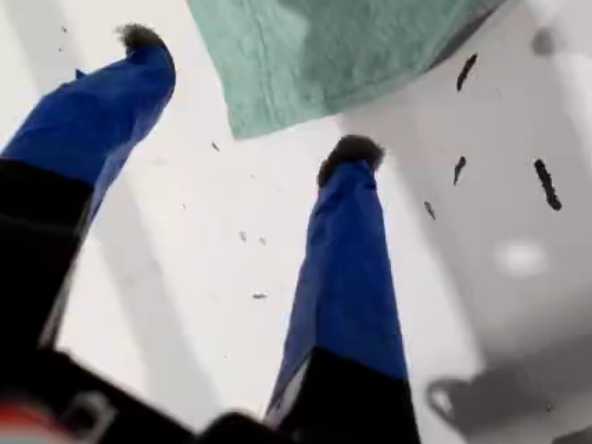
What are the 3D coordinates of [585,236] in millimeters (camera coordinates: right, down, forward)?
(84, 4, 196)

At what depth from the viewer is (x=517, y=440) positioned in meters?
0.24

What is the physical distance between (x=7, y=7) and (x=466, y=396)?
230mm

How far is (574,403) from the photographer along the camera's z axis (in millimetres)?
221

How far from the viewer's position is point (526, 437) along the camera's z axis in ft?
0.78

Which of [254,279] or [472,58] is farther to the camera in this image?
[254,279]

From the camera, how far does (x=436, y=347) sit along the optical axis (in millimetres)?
240

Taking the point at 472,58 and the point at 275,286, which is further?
the point at 275,286

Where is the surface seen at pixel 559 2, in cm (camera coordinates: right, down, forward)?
(6.8, -5.7, 17.4)

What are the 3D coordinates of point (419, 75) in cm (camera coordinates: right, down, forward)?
(3.7, -4.4, 20.1)

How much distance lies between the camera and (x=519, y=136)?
0.635 feet

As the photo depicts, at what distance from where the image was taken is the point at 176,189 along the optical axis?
0.27m

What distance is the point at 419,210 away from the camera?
0.22 metres

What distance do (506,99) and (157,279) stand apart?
17.3cm

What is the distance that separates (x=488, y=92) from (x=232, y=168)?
10.1cm

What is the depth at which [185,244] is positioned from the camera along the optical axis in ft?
0.93

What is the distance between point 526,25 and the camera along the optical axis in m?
0.18

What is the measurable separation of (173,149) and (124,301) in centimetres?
8.9

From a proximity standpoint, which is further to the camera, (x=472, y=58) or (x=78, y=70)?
(x=78, y=70)

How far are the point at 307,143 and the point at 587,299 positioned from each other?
10.2 cm
